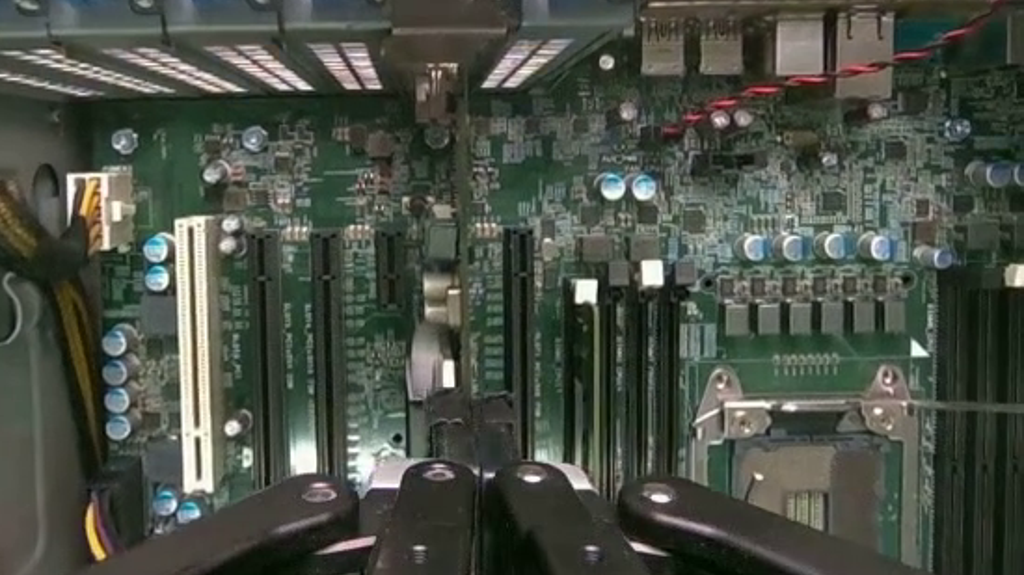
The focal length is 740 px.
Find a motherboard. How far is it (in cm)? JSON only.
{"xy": [708, 300], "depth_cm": 24.0}
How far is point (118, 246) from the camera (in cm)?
23.4
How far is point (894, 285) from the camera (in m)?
0.240
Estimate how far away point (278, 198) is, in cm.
23.7
